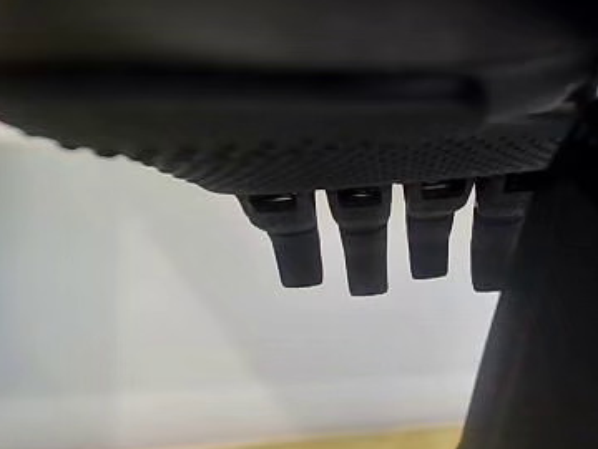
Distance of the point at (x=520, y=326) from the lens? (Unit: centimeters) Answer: 6.0 cm from the camera.
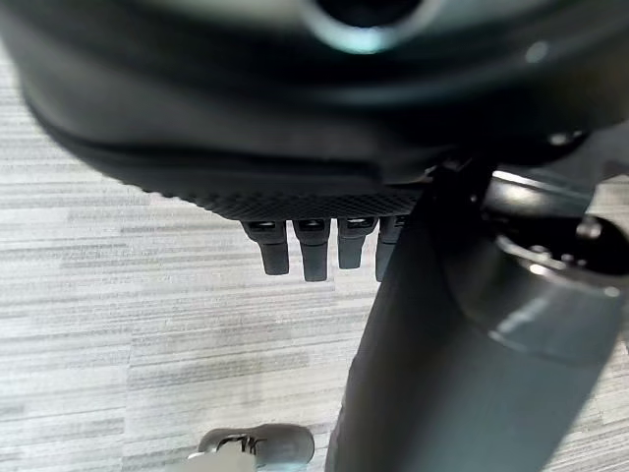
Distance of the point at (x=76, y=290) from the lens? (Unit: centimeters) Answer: 55.1 cm from the camera.
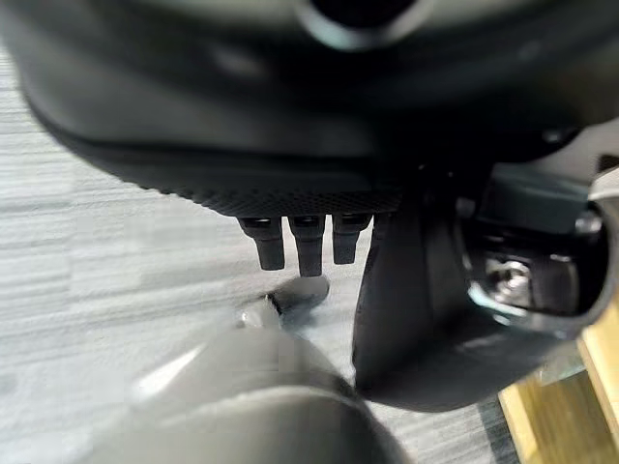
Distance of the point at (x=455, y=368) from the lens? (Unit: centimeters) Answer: 5.2 cm from the camera.
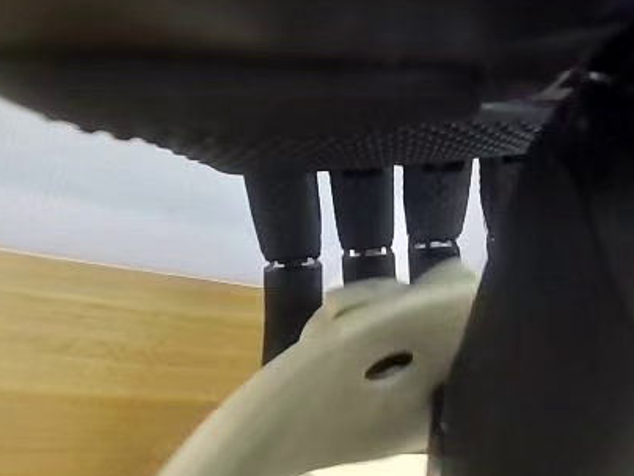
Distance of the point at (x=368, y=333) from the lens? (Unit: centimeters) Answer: 9.9 cm from the camera.
